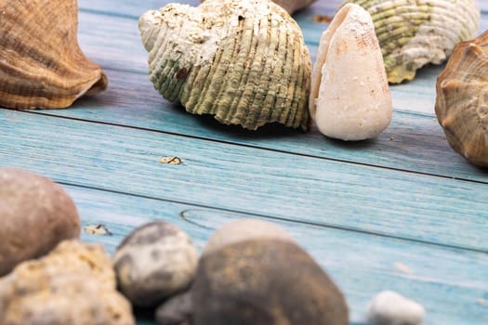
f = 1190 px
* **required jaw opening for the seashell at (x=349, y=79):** 2.3 centimeters
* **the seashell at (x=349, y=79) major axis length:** 4.2 centimeters
